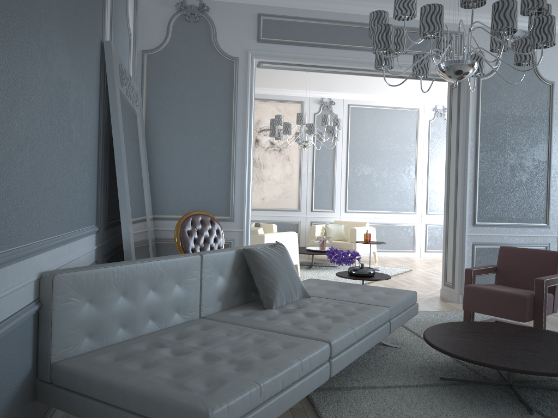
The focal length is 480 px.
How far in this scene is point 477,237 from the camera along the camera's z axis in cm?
463

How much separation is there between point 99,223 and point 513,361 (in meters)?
2.20

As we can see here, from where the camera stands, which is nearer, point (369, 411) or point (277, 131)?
point (369, 411)

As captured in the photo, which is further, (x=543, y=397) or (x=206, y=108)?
(x=206, y=108)

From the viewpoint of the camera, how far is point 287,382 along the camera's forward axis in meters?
1.68

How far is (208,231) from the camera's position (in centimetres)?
398

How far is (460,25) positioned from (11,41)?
225cm

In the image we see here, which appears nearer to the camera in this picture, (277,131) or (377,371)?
(377,371)

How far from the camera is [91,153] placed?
2.46 m

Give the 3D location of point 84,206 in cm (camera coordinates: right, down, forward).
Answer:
(-95, 3, 235)

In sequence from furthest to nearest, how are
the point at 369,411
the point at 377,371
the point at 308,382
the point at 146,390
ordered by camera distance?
1. the point at 377,371
2. the point at 369,411
3. the point at 308,382
4. the point at 146,390

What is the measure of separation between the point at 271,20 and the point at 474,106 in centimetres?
209

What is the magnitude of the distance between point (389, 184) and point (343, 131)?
1.21 m

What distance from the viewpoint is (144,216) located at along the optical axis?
11.9ft

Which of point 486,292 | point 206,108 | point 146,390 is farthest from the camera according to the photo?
point 206,108

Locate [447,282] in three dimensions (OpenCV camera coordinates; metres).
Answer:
(1.67, 0.82, 4.81)

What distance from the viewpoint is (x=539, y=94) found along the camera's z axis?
15.5 ft

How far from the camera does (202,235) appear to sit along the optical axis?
12.9 feet

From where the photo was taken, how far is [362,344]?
230cm

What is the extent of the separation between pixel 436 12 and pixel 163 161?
258 centimetres

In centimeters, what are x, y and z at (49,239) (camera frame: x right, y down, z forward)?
(-85, 15, 180)

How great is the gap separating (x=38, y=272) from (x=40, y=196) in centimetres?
27

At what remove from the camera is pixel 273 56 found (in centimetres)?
430
